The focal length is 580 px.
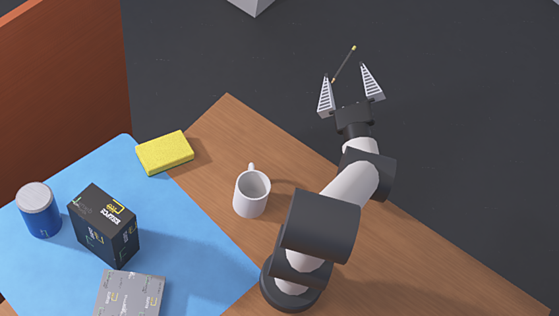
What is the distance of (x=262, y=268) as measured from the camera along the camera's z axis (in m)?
1.174

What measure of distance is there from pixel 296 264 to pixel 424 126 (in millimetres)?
1732

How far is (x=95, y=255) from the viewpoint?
3.825ft

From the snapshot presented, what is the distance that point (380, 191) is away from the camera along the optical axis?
47.61 inches

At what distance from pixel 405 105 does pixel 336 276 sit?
1576 millimetres

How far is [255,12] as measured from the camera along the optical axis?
2776 mm

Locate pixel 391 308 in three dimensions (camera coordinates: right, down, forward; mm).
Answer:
(231, 312, 1206)

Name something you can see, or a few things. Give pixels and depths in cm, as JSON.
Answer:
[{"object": "mug", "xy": [251, 189], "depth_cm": 129.8}, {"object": "sponge", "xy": [164, 153], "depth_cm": 128.8}, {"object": "box", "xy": [104, 226], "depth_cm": 103.9}, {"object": "can", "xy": [39, 210], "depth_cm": 107.5}]

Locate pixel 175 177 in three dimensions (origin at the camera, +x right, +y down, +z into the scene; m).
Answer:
(-0.231, 0.043, 1.294)

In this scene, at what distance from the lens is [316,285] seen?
1.057m

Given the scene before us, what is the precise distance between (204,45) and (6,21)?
149.8cm

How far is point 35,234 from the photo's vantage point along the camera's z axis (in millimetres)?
1149

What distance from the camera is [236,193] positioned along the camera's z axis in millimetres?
1215

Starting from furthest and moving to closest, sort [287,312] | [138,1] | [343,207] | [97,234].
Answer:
[138,1], [287,312], [97,234], [343,207]

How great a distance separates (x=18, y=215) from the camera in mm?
1189

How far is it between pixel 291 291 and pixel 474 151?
1.690 m

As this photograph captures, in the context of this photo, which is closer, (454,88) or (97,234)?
(97,234)

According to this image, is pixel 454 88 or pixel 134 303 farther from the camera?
pixel 454 88
